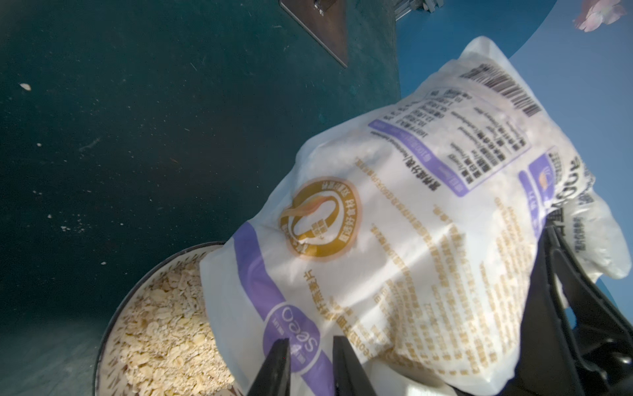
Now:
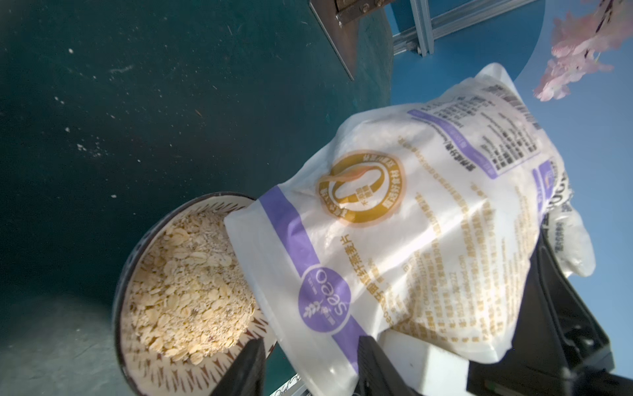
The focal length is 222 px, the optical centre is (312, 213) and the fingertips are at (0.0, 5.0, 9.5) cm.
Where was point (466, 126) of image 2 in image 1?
[430, 134]
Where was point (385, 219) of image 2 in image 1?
[344, 253]
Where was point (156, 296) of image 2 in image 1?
[146, 354]
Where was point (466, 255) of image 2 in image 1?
[439, 284]
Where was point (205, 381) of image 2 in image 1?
out of view
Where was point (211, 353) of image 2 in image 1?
[215, 391]
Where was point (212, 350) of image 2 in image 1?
[216, 388]
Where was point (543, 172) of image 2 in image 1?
[535, 172]
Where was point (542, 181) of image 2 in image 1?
[535, 183]
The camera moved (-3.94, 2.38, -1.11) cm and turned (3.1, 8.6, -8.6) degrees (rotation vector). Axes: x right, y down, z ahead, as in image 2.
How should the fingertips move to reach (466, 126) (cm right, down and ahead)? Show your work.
Match in image 1: (430, 134)
Lens distortion: small
With the camera's turn undone = (430, 134) rotated by (-3.1, -8.6, 8.6) degrees = (397, 167)
Disparity in x = 397 - 466 = -69 px
Pixels from centre = 397 - 312 = 85 px
Depth = (focal length × move right - pixels from centre × move ahead) / disparity = (222 × (-3.94) - 85 × (-1.11)) / (-69) = (-874.68 - (-94.35)) / (-69) = -780.33 / (-69) = 11.3 cm
Right of the camera ≈ 7.9 cm
Down from the camera ≈ -4.2 cm
From the fingertips = (right, down, depth) - fingertips = (7.9, -4.2, 11.3) - (0.0, 5.0, 9.5) = (7.9, -9.2, 1.8) cm
Between the fingers? no
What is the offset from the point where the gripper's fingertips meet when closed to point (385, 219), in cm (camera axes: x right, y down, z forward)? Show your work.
Match in image 1: (344, 253)
Lens distortion: small
With the camera's turn undone = (344, 253) rotated by (-3.1, -8.6, 8.6) degrees = (304, 267)
Disparity in x = 304 - 385 = -81 px
Pixels from centre = 304 - 312 = -8 px
Depth = (focal length × move right - pixels from centre × move ahead) / disparity = (222 × (-3.94) - (-8) × (-1.11)) / (-81) = (-874.68 - 8.88) / (-81) = -883.56 / (-81) = 10.9 cm
Right of the camera = (x - centre x) × depth / focal length = (385 - 312) × 10.9 / 222 = 3.6 cm
Down from the camera = (y - centre y) × depth / focal length = (219 - 213) × 10.9 / 222 = 0.3 cm
From the fingertips = (right, down, depth) - fingertips = (3.6, 0.3, 10.9) - (0.0, 5.0, 9.5) = (3.6, -4.7, 1.4) cm
Between the fingers? no
